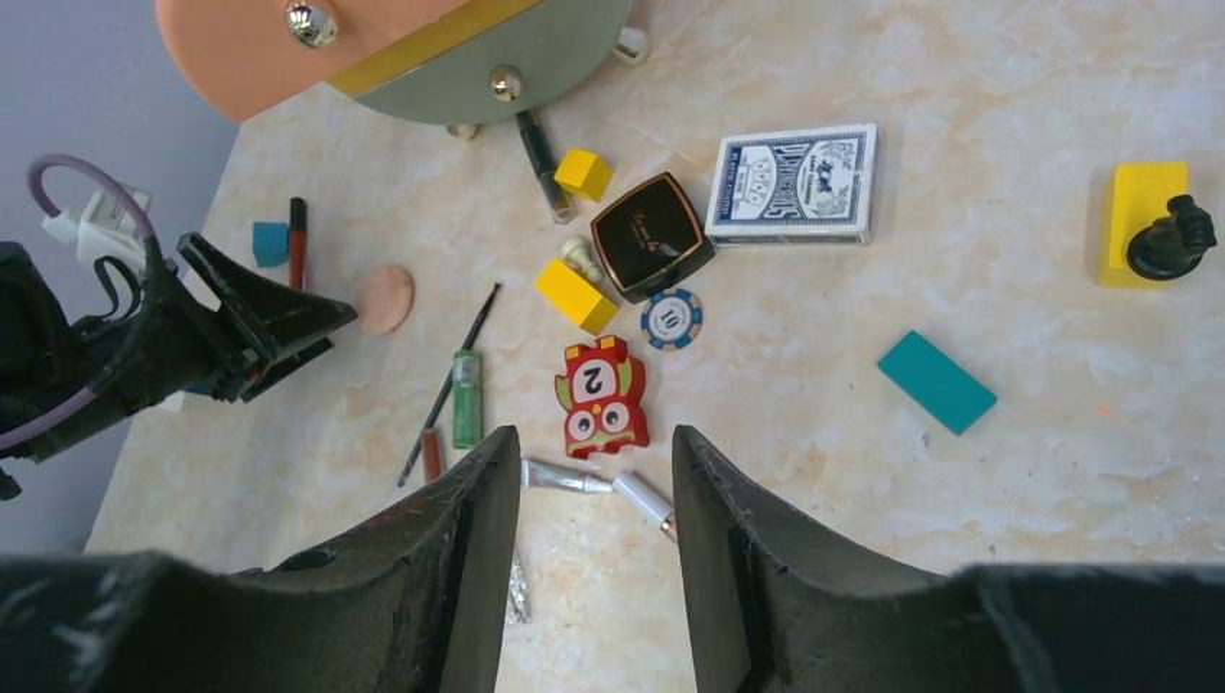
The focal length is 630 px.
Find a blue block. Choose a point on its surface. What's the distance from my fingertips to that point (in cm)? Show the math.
Where the fingertips would meet: pixel (596, 437), depth ≈ 14.9 cm
Blue block: pixel (946, 390), depth ≈ 29.8 cm
Ahead = object depth - fingertip depth = 29.8 - 14.9 = 14.9 cm
Right of the fingertips ≈ 16.4 cm
Down from the fingertips ≈ -0.1 cm
Straight-line distance = √(ahead² + right² + down²) = √(14.9² + 16.4² + (-0.1)²) = 22.2 cm
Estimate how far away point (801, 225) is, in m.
0.34
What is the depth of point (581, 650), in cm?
36.3
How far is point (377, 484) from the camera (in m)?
0.47
